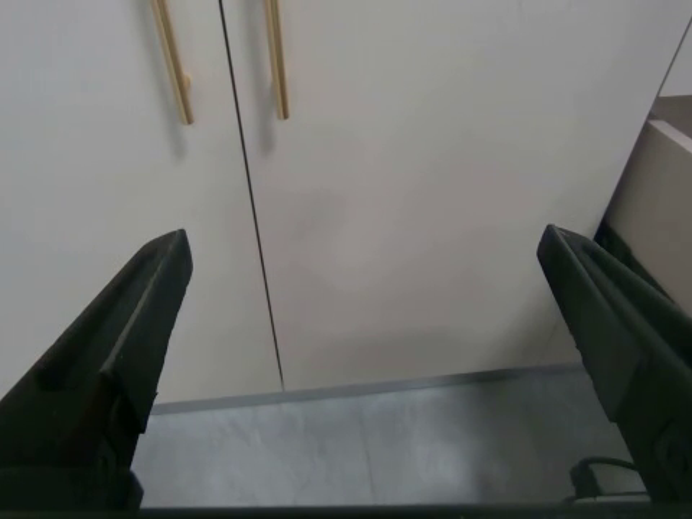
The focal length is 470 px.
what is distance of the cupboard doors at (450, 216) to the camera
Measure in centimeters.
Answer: approximately 52.2 cm
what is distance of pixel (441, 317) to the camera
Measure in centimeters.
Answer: approximately 63.7 cm
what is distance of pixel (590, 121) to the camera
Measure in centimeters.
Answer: approximately 47.1 cm
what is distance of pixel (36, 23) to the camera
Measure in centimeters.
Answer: approximately 33.1 cm
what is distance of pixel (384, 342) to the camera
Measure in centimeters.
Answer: approximately 65.5 cm
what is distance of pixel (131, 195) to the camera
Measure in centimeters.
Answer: approximately 43.7 cm
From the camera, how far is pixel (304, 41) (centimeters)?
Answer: approximately 37.4 cm
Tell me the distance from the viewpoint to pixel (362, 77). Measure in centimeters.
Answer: approximately 40.2 cm
